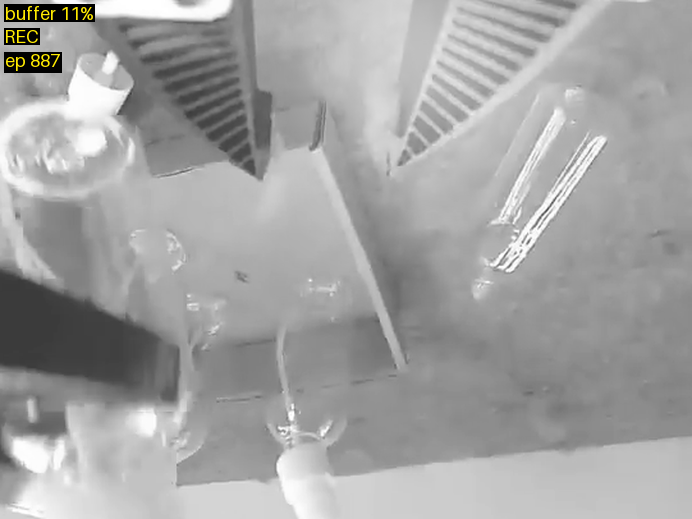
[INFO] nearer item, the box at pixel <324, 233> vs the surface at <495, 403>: The box at pixel <324, 233>
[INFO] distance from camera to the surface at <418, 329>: 36.5 cm
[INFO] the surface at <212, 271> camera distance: 33.4 cm
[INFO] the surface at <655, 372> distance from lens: 38.5 cm
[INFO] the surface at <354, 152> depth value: 28.3 cm
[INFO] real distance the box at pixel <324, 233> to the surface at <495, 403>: 19.2 cm
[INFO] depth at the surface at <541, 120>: 26.9 cm
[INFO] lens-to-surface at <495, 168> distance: 28.6 cm
